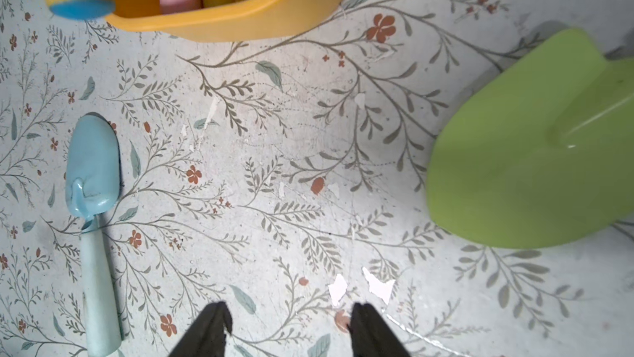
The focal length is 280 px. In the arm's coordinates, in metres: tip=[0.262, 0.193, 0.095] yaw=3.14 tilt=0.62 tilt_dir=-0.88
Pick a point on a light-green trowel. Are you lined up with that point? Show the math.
Light-green trowel: at (562, 148)
Spot straight below the gripper: (352, 245)
Gap right in the image ≈ 0.098 m
Gap up in the image ≈ 0.055 m
Image right, in the arm's axes = (cos(yaw), sin(yaw)) = (cos(3.14), sin(3.14)) = (-1.000, 0.002)
Image up, in the arm's axes = (-sin(yaw), cos(yaw)) = (-0.002, -1.000)
Move = gap right · image right + gap up · image up = 0.098 · (-1.000, 0.002) + 0.055 · (-0.002, -1.000) = (-0.098, -0.055) m
Target = tip + move = (0.262, 0.193) + (-0.098, -0.055) = (0.164, 0.138) m
Distance to move = √((-0.098)² + (-0.055)²) = 0.112 m
Lined up (within 0.02 m)? 0.112 ≥ 0.02, so no
